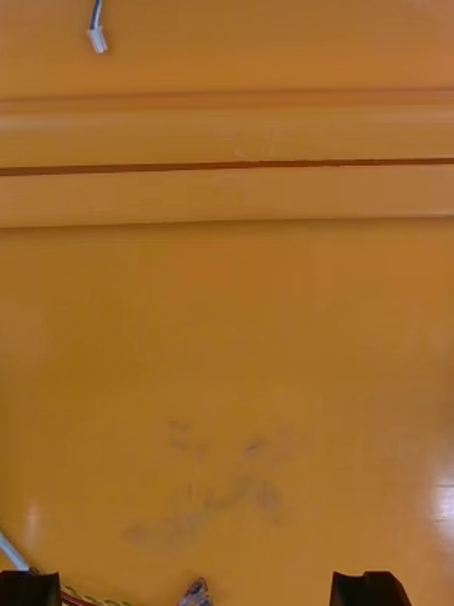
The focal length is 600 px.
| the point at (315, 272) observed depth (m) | 0.247 |
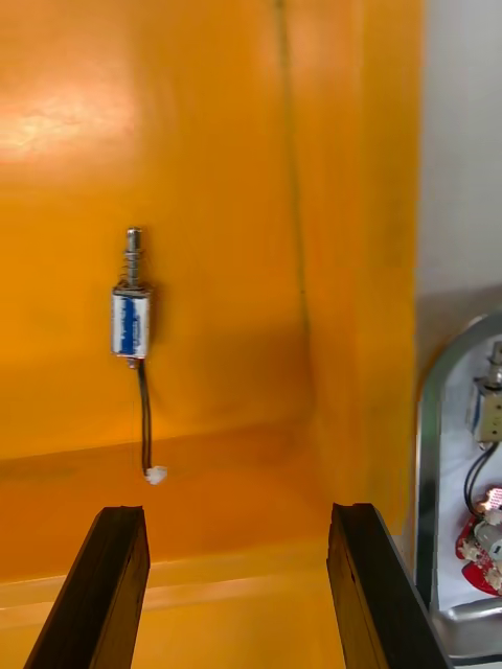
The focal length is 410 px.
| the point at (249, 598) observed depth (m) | 0.164 |
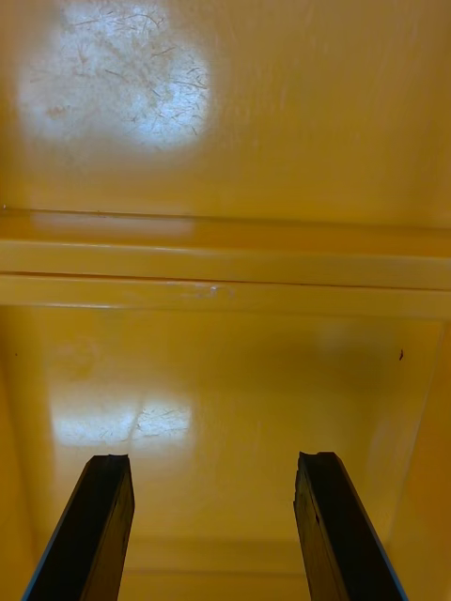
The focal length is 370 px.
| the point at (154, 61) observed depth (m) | 0.197 |
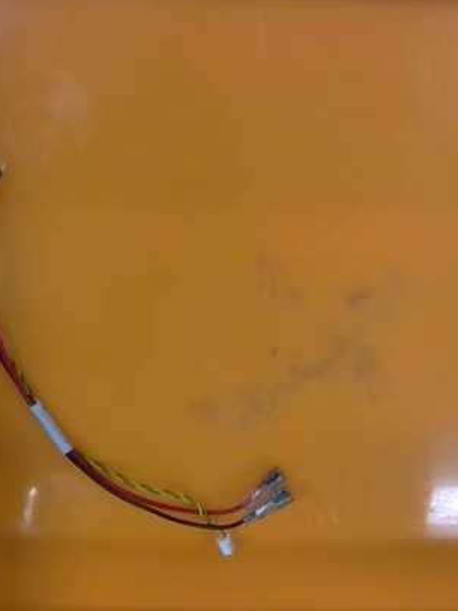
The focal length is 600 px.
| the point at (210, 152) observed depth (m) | 0.207 |
